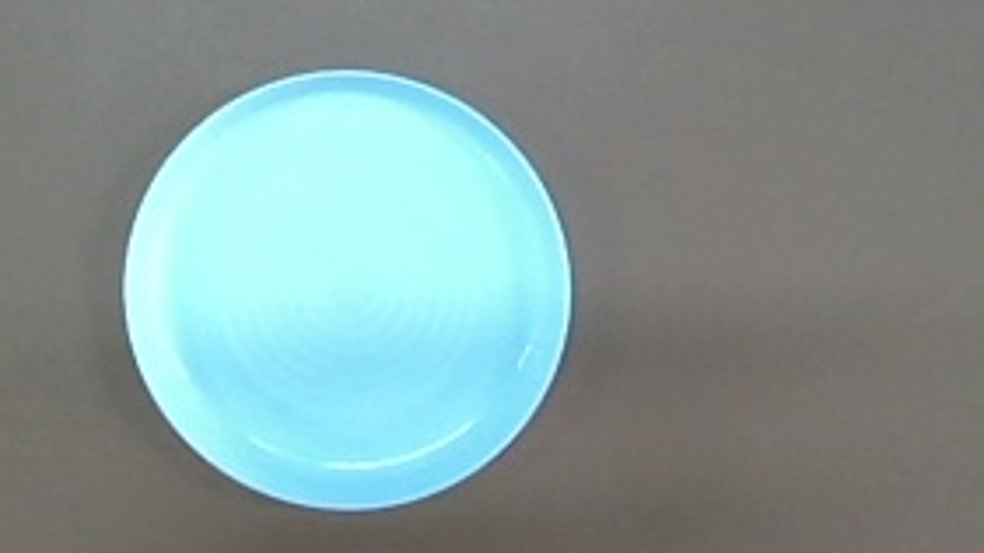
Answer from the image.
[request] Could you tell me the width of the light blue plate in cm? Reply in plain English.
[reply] I'd put it at 18.4 cm.
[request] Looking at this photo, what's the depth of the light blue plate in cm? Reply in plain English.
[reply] That's 57.4 cm.
